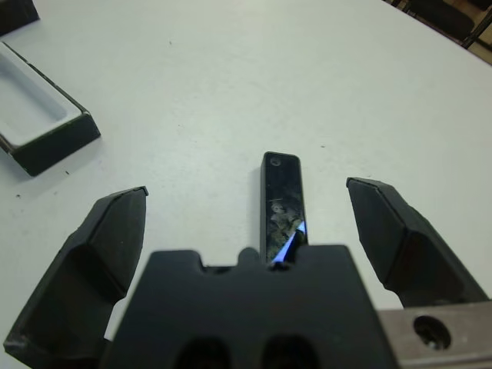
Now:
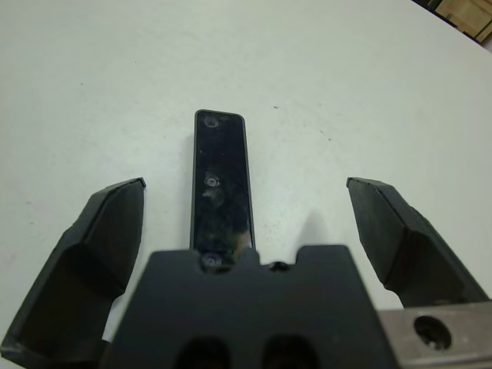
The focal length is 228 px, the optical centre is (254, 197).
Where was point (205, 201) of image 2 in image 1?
[273, 223]
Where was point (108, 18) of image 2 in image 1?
[193, 72]
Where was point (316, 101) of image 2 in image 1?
[357, 141]
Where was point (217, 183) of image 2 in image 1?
[280, 210]
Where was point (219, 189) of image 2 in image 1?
[282, 214]
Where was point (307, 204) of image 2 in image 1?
[349, 230]
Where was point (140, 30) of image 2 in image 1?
[218, 82]
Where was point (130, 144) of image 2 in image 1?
[215, 175]
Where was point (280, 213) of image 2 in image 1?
[326, 235]
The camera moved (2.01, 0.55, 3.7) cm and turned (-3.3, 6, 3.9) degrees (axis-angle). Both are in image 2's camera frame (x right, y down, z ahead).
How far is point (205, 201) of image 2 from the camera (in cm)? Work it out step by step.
Match in image 1: (273, 223)
Lens distortion: small
With the camera's turn undone = (273, 223) rotated by (3.3, -6, -3.9) degrees = (250, 209)
Parallax in x = 250 - 205 = 45 px
Pixels from centre = 250 - 254 = -4 px
Depth = (focal length * move right - pixels from centre * move ahead) / parallax = (228 * 2.01 - (-4) * 3.7) / 45 = (458.28 - (-14.8)) / 45 = 473.08 / 45 = 10.5 cm
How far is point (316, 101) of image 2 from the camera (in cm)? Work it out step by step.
Match in image 1: (357, 141)
Lens distortion: small
With the camera's turn undone = (357, 141) rotated by (3.3, -6, -3.9) degrees = (327, 123)
Parallax in y = 123 - 101 = 22 px
Pixels from centre = 123 - 197 = -74 px
Depth = (focal length * move down - pixels from centre * move ahead) / parallax = (228 * 0.55 - (-74) * 3.7) / 22 = (125.4 - (-273.8)) / 22 = 399.2 / 22 = 18.1 cm
